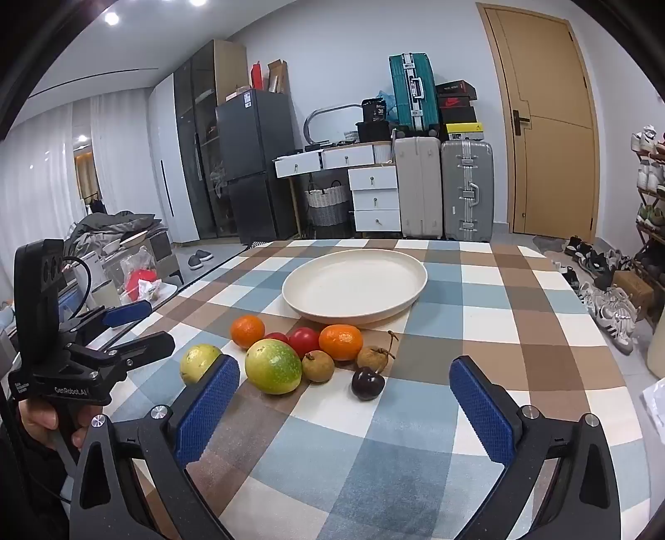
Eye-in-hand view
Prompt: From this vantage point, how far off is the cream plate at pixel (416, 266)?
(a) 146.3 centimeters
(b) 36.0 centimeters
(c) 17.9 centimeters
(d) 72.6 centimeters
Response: (b) 36.0 centimeters

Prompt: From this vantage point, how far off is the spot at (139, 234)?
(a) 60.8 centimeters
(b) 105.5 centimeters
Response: (b) 105.5 centimeters

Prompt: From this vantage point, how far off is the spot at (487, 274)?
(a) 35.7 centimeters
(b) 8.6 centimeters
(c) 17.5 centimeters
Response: (a) 35.7 centimeters

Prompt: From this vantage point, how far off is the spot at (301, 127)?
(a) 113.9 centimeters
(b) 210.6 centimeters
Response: (b) 210.6 centimeters

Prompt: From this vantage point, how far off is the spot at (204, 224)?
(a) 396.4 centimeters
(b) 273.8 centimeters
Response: (b) 273.8 centimeters

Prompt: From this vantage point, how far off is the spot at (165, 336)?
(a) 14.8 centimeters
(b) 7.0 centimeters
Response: (a) 14.8 centimeters

